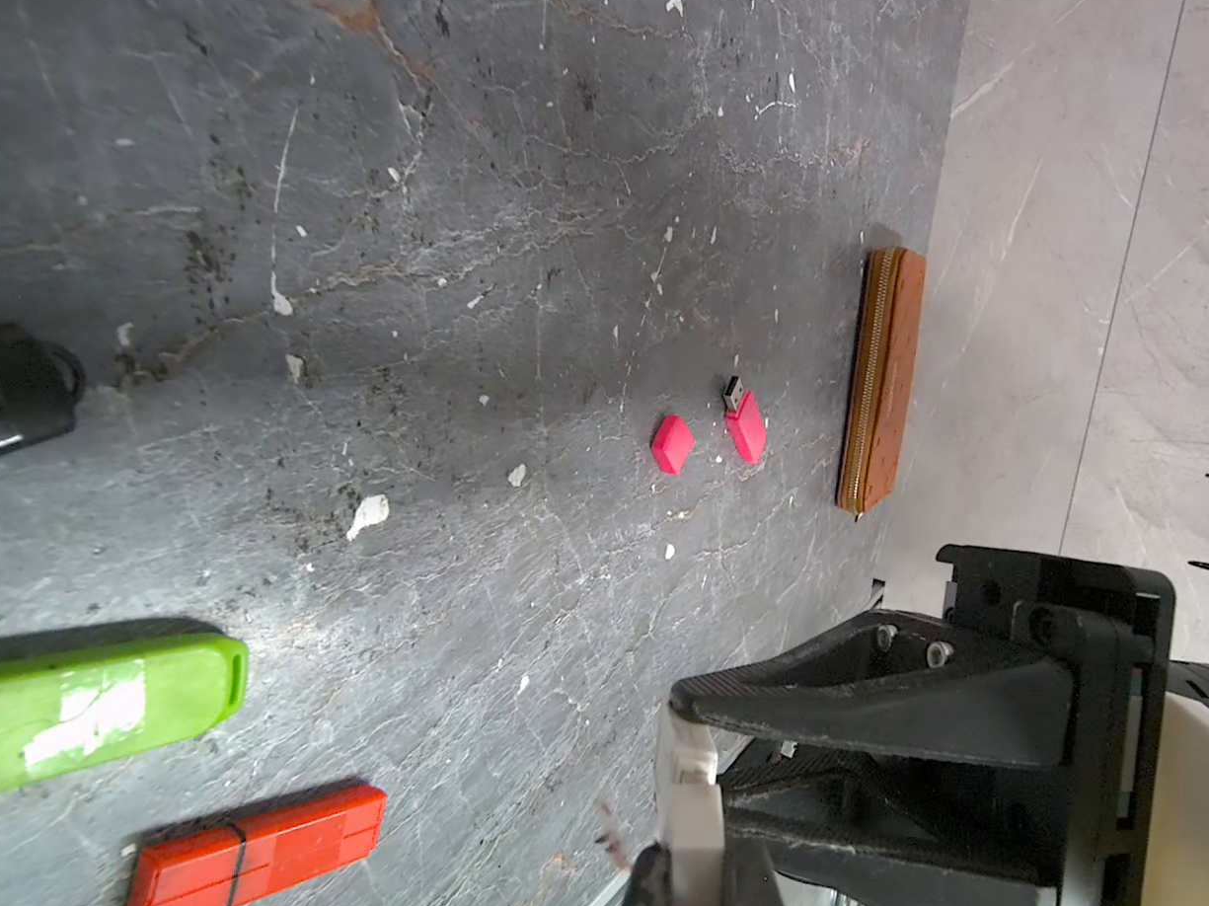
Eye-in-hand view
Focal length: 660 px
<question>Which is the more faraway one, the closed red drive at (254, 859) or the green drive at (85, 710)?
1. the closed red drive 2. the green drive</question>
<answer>1</answer>
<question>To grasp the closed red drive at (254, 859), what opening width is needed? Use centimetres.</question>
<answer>1.9 cm.</answer>
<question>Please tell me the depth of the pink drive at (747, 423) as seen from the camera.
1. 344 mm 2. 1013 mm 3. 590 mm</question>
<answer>1</answer>
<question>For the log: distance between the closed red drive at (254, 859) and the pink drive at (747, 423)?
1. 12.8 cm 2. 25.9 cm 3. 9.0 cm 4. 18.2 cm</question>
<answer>2</answer>
